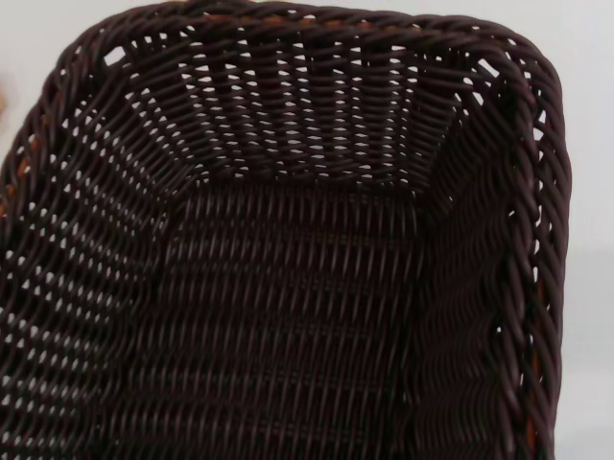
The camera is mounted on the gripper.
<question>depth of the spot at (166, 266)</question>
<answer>297 millimeters</answer>
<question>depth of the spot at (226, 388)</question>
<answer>266 millimeters</answer>
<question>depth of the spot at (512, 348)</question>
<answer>174 millimeters</answer>
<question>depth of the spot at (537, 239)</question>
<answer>187 millimeters</answer>
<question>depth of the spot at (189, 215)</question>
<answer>308 millimeters</answer>
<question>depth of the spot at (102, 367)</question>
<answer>268 millimeters</answer>
